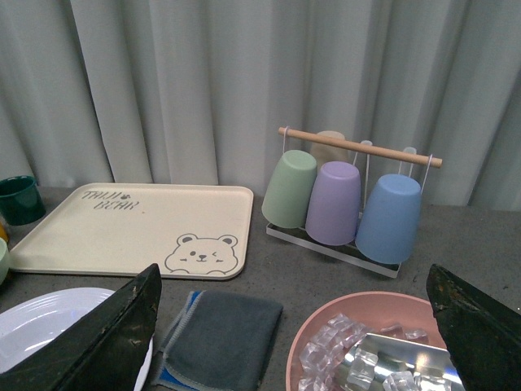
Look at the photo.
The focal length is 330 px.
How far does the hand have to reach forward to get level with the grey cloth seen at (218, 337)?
17.2 cm

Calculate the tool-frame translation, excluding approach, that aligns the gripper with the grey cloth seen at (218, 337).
5.9 cm left and 26.2 cm down

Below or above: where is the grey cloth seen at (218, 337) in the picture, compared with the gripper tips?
below

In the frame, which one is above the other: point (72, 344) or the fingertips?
the fingertips

